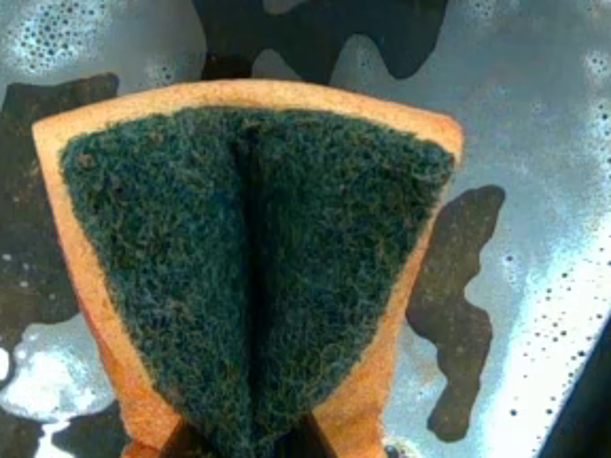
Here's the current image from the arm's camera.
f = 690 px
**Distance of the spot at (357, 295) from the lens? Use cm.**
8.8 cm

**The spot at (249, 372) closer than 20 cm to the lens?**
yes

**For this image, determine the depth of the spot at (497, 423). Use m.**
0.181 m

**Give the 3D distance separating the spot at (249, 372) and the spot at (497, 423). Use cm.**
11.5 cm

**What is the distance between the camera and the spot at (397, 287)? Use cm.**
9.1 cm

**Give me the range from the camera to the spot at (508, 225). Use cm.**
17.2 cm

